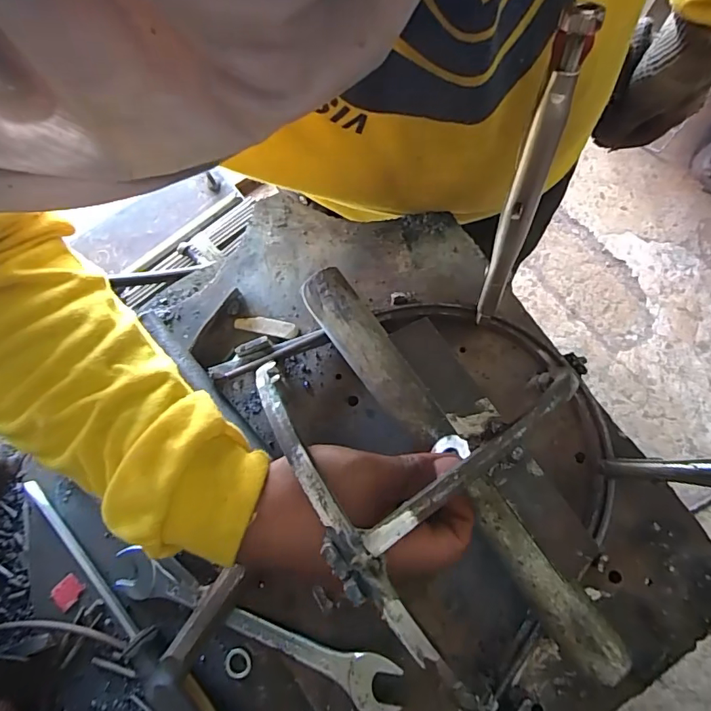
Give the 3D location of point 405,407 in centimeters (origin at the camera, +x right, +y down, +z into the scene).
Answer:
(3.0, 3.2, 29.0)

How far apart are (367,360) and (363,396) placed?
0.053 m

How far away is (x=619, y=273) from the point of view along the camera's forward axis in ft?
4.051

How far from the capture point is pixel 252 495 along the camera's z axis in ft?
0.740

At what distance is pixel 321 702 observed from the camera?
12.02 inches

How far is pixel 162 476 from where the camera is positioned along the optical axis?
0.215m

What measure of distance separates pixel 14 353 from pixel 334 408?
0.633 feet

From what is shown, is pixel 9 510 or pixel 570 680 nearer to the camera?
pixel 570 680

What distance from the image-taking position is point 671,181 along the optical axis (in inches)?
50.63

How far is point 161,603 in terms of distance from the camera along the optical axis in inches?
13.43

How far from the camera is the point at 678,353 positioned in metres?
1.190

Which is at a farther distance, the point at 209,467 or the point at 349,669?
the point at 349,669

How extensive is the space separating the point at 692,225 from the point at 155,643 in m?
1.508

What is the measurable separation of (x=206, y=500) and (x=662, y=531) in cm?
29.4

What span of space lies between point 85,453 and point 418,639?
17.1 cm

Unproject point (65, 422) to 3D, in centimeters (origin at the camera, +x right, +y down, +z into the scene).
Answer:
(-13.5, 3.1, 21.9)

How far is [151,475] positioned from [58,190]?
0.130 m

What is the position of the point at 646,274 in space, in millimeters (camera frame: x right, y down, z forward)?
(762, -212, 1236)

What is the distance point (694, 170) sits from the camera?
4.214ft

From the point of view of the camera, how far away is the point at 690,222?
126.6 centimetres

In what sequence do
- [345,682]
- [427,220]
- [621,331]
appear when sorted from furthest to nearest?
[621,331] → [427,220] → [345,682]

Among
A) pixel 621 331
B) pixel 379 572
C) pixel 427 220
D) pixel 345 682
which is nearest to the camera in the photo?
pixel 379 572

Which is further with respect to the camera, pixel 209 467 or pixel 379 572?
pixel 209 467
